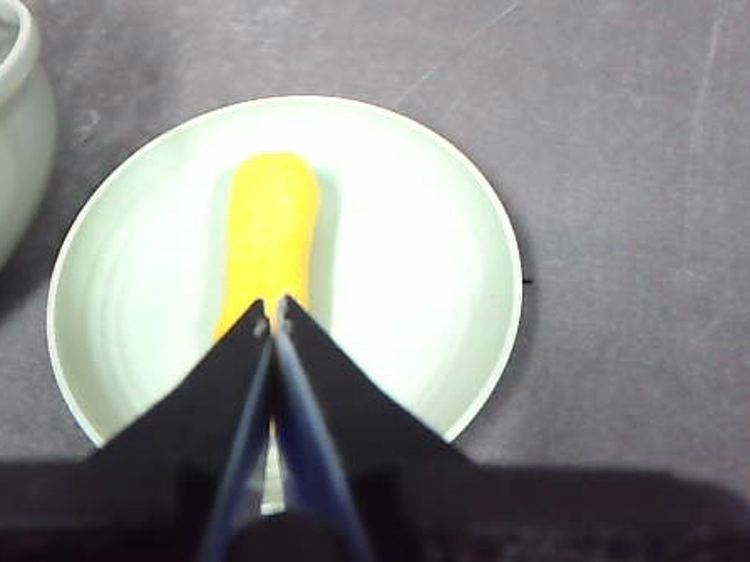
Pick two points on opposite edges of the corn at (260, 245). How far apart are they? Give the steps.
Actual size ≈ 3.6 cm
Opposite edges: (224, 242), (309, 251)
Apparent size = √((309 - 224)² + (251 - 242)²) = 85 px
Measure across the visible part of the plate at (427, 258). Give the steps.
Actual size ≈ 19.8 cm
Opposite edges: (55, 272), (522, 265)
Apparent size = √((522 - 55)² + (272 - 265)²) = 467 px
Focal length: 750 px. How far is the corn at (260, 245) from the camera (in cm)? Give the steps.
Distance = focal length · actual size / apparent size = 750 · 3.6 / 85 = 31.8 cm
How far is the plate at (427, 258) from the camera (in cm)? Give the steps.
Distance = focal length · actual size / apparent size = 750 · 19.8 / 467 = 31.8 cm
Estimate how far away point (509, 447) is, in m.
0.285
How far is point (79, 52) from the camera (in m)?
0.466
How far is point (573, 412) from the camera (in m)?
0.290
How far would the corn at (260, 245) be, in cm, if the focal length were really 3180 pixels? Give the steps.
Distance = focal length · actual size / apparent size = 3180 · 3.6 / 85 = 134.7 cm
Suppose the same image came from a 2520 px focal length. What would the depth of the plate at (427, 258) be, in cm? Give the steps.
Distance = focal length · actual size / apparent size = 2520 · 19.8 / 467 = 106.8 cm
